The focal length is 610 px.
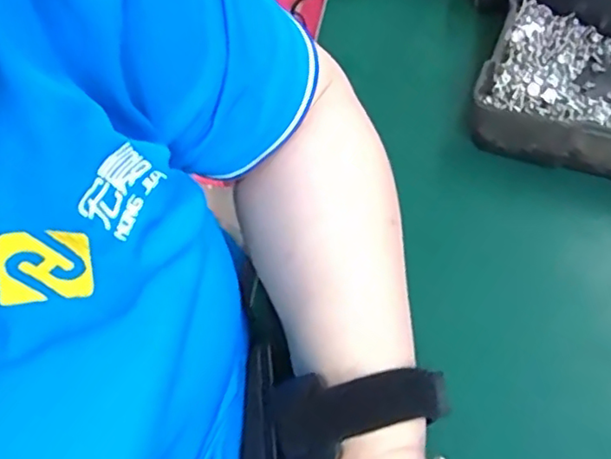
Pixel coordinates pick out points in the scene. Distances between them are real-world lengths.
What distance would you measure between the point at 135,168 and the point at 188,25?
0.198 feet

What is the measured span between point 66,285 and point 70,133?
0.05 m

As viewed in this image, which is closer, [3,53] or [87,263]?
[3,53]

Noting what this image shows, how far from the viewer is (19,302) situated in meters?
0.20

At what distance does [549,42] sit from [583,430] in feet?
0.76

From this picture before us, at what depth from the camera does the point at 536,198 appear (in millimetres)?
345

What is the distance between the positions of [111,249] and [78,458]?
2.83 inches

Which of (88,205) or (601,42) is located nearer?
(88,205)

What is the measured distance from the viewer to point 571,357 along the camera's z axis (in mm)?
313

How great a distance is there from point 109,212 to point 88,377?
5.7cm

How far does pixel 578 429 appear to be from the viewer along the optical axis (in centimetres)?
30.5

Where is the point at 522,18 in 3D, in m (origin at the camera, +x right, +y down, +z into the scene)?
(0.140, -0.136, 0.373)

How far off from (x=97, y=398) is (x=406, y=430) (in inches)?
4.50

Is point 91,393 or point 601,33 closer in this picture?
point 91,393

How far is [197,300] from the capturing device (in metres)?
0.23

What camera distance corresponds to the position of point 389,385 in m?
0.25

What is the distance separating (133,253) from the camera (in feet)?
0.67

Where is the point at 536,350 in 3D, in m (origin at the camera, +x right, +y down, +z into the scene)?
(0.124, 0.065, 0.321)

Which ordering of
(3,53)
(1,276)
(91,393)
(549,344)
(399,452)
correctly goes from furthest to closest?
(549,344)
(399,452)
(91,393)
(1,276)
(3,53)

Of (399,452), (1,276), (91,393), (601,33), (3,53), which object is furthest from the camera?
(601,33)

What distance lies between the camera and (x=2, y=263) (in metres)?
0.19

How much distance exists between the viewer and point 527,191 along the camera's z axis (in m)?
0.35

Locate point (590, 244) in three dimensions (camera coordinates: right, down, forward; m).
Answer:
(0.159, 0.008, 0.327)
